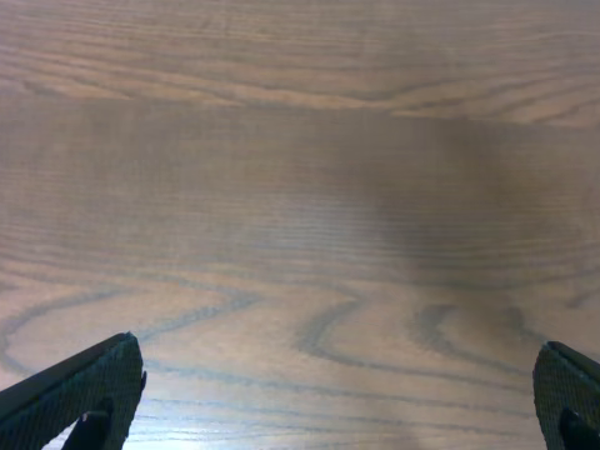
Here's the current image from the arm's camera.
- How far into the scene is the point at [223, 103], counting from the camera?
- That's 15.3 inches.
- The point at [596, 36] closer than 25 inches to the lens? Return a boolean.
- True
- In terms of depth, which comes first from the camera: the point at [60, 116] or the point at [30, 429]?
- It's the point at [30, 429].
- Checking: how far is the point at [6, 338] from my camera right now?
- Somewhere near 12.9 inches.
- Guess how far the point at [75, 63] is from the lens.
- I'd estimate 16.0 inches.
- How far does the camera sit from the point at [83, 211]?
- Looks like 14.1 inches.
